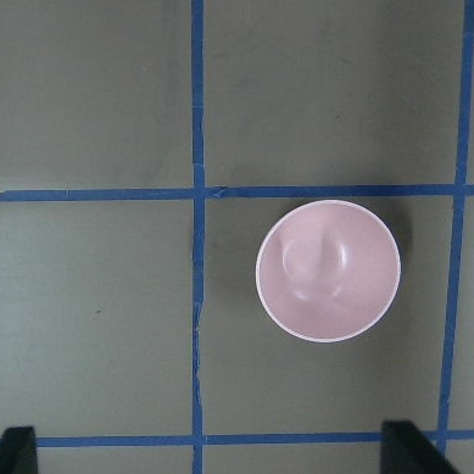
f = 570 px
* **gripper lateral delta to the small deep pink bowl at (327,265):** right 135 millimeters
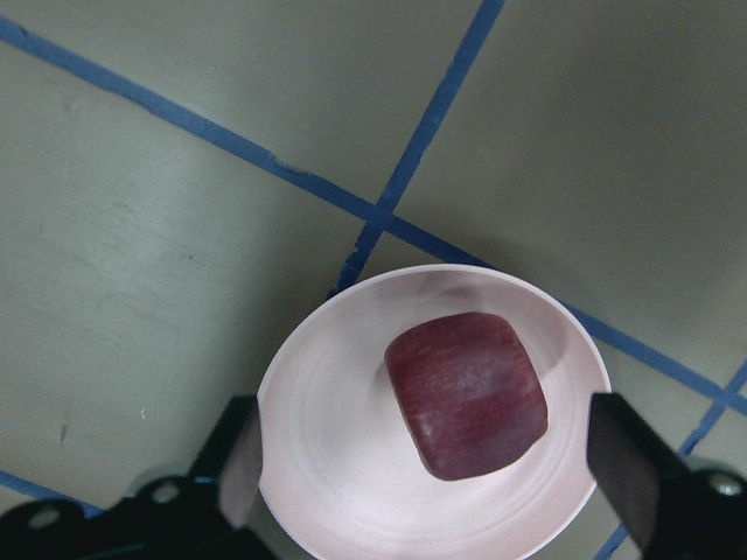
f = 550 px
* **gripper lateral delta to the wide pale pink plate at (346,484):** left 37 millimeters
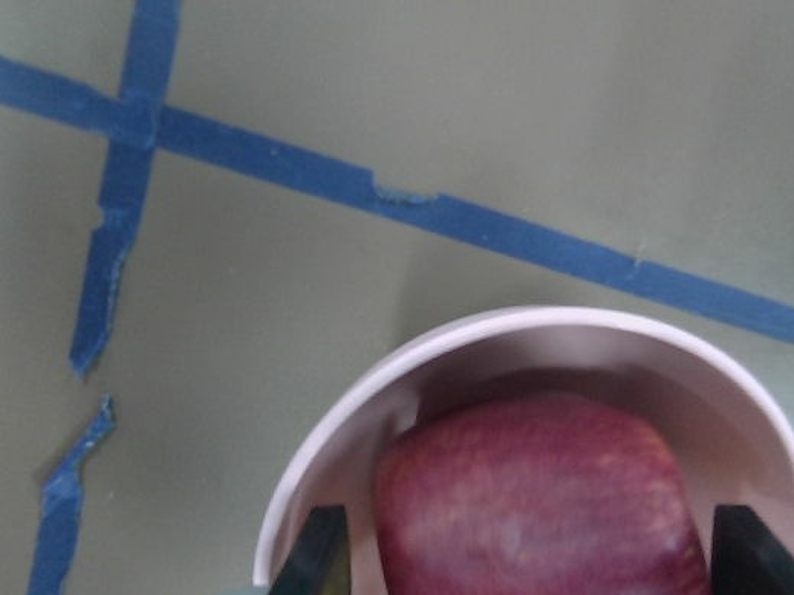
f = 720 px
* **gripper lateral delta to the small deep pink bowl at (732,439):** right 57 millimeters
